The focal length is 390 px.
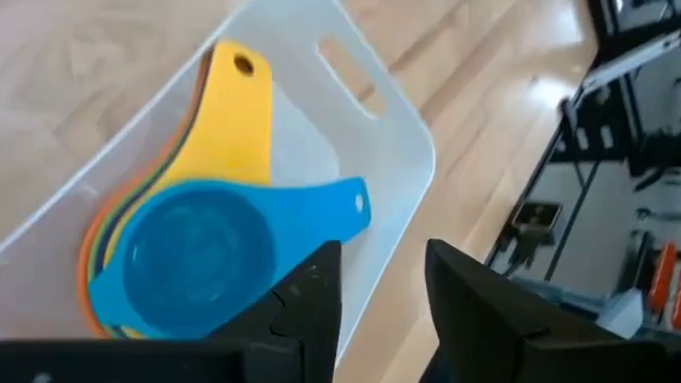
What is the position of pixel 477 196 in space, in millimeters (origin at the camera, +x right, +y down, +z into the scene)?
(145, 6, 411)

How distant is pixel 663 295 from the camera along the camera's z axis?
9.315 ft

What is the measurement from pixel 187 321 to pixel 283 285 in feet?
0.33

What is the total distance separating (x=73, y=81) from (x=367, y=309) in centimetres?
24.1

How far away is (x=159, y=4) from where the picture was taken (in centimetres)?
21.3

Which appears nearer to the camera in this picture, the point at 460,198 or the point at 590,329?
the point at 590,329

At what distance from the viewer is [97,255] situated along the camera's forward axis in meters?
0.14

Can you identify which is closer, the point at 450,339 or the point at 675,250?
the point at 450,339

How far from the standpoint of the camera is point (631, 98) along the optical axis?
2.309ft

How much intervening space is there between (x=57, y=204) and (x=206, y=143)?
0.274ft

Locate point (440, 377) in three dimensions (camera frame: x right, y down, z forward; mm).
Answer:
(94, 176, 366)

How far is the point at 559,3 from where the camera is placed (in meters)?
0.55

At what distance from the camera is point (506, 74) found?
0.45 metres

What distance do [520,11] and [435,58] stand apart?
7.75 inches

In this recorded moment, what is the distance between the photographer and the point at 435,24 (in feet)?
1.21

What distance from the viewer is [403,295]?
0.34m

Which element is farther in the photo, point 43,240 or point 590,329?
point 43,240

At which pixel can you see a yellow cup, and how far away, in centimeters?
[238, 118], 17.3 centimeters
